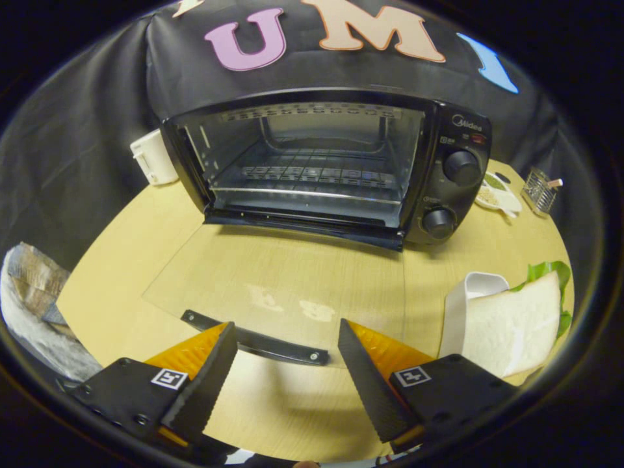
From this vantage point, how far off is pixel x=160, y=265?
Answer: 26cm
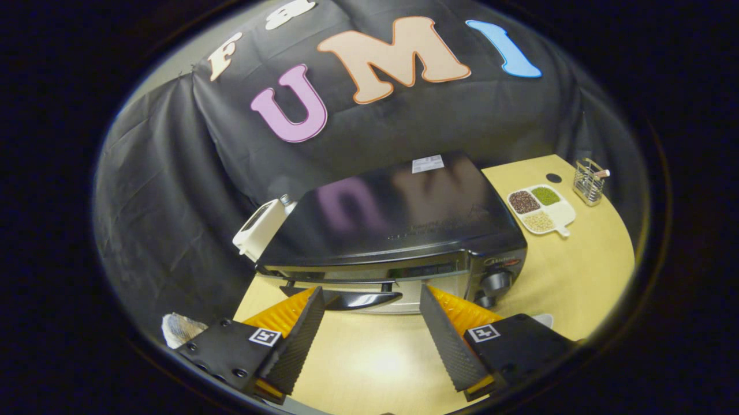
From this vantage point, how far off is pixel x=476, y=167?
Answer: 21cm
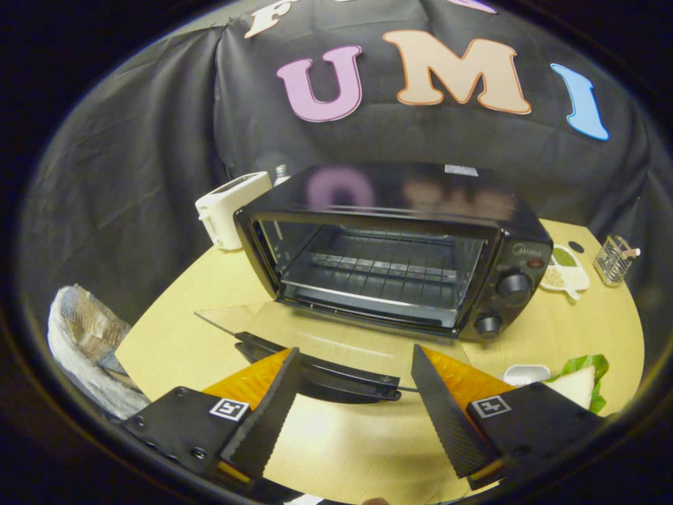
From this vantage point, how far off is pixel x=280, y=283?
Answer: 31cm
